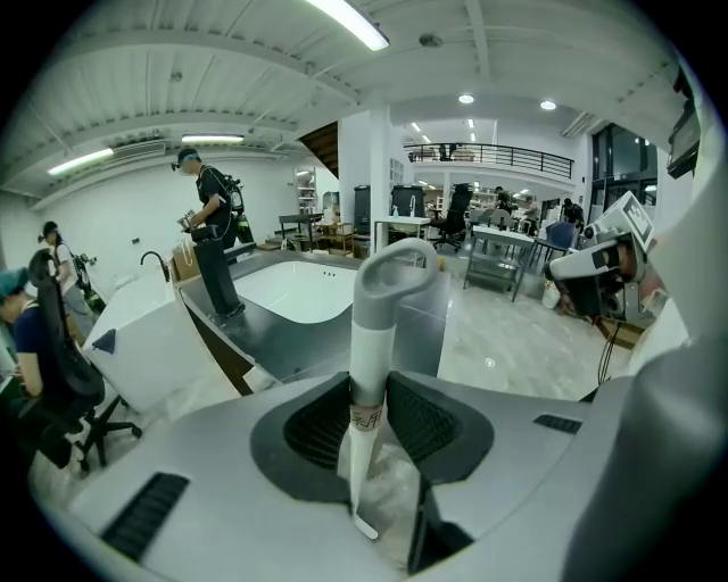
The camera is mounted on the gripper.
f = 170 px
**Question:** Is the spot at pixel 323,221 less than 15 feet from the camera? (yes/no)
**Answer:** yes

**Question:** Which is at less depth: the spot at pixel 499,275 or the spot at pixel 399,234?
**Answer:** the spot at pixel 499,275

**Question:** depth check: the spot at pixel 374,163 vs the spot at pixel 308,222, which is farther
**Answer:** the spot at pixel 308,222

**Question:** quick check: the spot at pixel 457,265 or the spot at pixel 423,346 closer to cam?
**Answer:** the spot at pixel 423,346

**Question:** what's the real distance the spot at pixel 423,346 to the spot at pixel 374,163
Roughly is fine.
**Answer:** 9 feet

